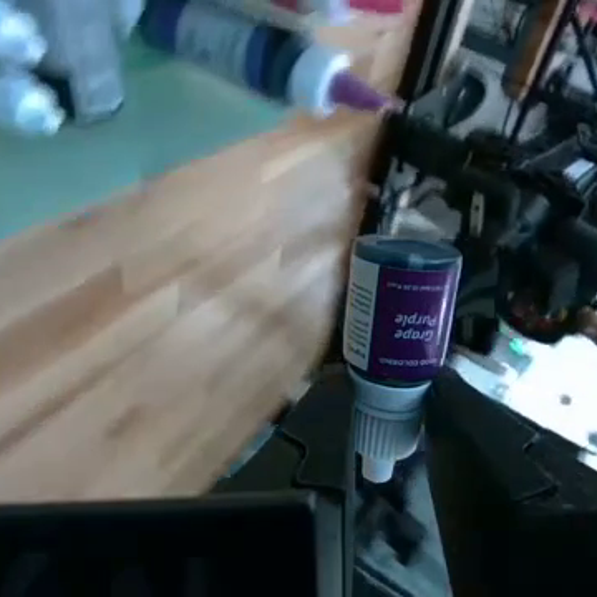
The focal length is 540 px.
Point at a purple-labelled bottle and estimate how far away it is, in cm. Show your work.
Pixel: (403, 271)
Edges: (343, 353), (440, 367)
Apparent size = √((440 − 343)² + (367 − 353)²) = 98 px
True size ≈ 1.8 cm
Depth = focal length × true size ÷ apparent size = 540 × 1.8 ÷ 98 = 9.9 cm
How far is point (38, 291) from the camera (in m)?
0.276
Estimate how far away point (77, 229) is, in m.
0.281
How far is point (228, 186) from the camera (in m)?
0.391
